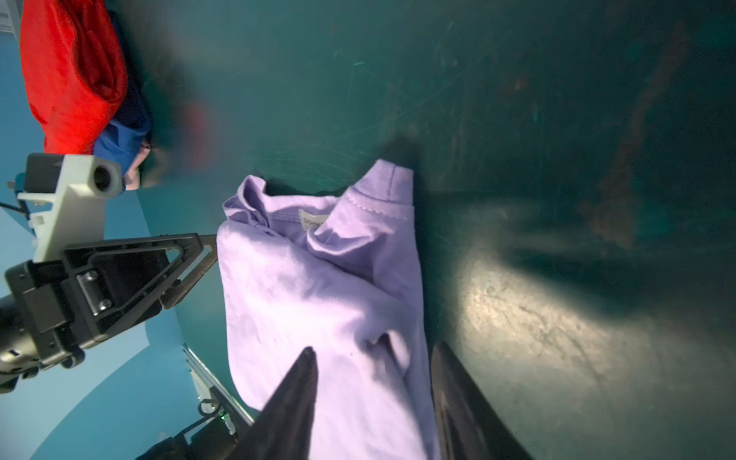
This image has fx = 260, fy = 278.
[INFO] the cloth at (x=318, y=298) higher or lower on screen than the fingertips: higher
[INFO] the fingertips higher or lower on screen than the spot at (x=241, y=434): higher
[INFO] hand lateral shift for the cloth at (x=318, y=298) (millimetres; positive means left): +25
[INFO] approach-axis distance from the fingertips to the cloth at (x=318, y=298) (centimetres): 4.1
